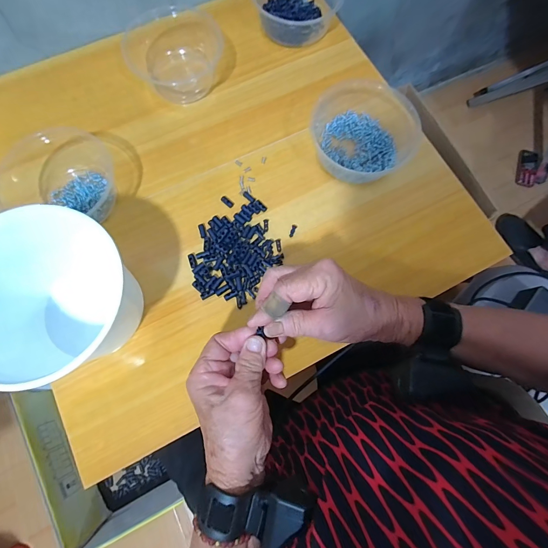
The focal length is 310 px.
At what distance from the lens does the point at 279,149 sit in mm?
459

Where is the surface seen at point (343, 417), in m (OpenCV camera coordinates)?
(0.074, 0.153, 0.334)

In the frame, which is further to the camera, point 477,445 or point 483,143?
point 483,143

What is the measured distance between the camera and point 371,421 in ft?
0.992

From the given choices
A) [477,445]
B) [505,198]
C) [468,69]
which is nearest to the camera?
[477,445]

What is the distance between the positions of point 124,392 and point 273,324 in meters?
0.212

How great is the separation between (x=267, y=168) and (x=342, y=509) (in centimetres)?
40.0

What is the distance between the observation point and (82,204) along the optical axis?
42.2cm

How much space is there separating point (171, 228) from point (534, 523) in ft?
1.400

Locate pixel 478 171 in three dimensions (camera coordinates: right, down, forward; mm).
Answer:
(713, -357, 1091)

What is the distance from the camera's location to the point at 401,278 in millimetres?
410

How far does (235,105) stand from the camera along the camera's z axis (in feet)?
1.569

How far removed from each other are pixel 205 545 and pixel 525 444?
0.848 feet

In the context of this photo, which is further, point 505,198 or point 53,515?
point 505,198

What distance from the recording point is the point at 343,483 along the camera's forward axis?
0.255m

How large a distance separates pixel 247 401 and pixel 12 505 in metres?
0.959

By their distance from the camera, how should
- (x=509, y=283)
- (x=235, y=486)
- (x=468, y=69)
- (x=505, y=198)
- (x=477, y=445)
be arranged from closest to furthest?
(x=477, y=445)
(x=235, y=486)
(x=509, y=283)
(x=505, y=198)
(x=468, y=69)

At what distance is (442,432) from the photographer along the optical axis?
253 millimetres

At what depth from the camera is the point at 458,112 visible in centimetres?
116.4

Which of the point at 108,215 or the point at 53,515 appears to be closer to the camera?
the point at 108,215

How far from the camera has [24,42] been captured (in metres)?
0.463

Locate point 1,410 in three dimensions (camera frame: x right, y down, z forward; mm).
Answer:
(-707, 355, 811)

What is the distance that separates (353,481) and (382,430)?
2.11 inches
